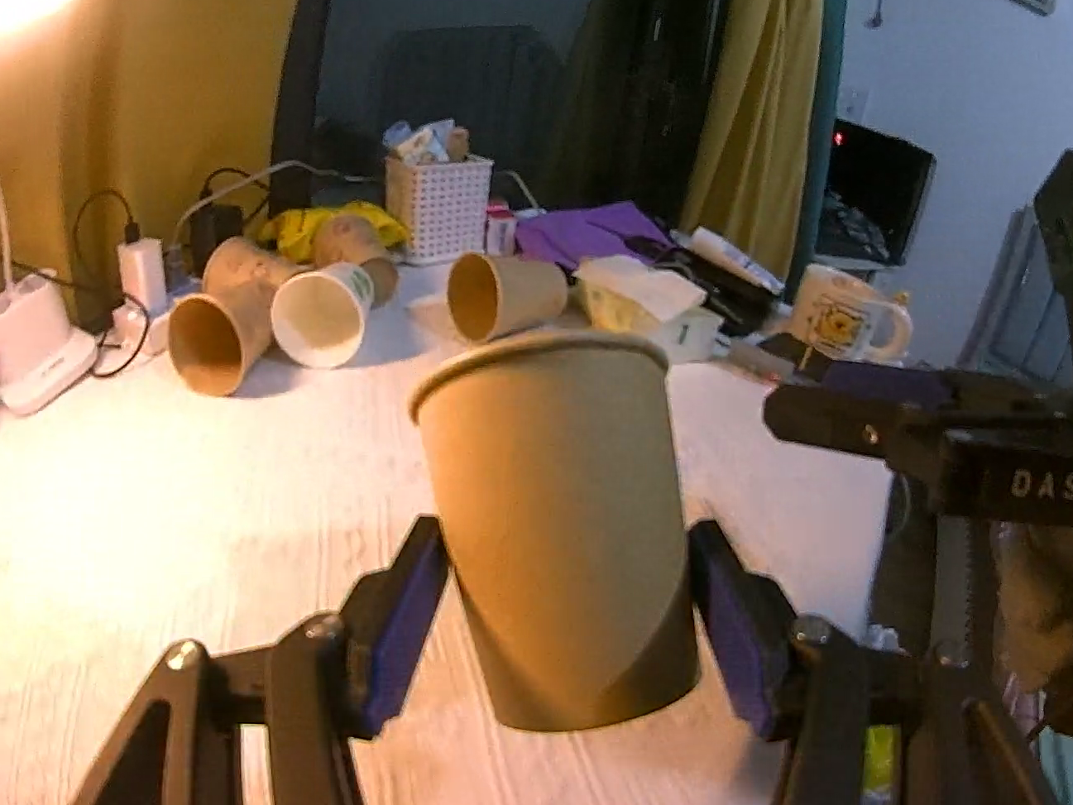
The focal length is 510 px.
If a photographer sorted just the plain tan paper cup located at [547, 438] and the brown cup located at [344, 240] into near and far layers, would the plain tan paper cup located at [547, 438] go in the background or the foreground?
the foreground

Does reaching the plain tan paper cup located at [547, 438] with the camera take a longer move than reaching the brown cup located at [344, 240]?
no

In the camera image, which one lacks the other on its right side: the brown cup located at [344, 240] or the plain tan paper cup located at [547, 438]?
the plain tan paper cup

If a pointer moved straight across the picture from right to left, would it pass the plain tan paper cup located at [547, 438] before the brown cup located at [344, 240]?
yes

